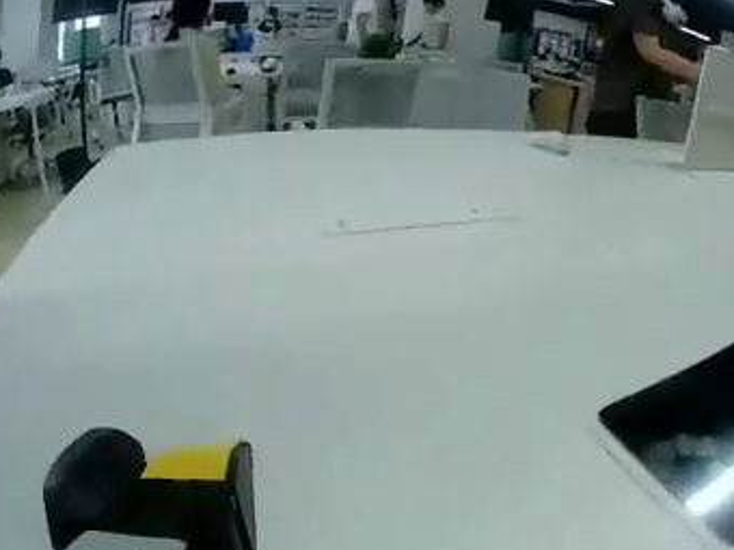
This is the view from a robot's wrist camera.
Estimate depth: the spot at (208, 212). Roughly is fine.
approximately 71 centimetres
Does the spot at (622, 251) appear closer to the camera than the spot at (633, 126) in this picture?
yes
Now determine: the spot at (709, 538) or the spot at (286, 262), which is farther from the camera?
the spot at (286, 262)
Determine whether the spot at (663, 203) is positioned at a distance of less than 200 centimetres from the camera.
yes
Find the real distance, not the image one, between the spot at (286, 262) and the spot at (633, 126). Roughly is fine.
approximately 158 centimetres
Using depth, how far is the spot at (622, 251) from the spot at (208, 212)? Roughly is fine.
approximately 65 centimetres
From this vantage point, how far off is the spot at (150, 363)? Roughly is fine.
approximately 40 centimetres
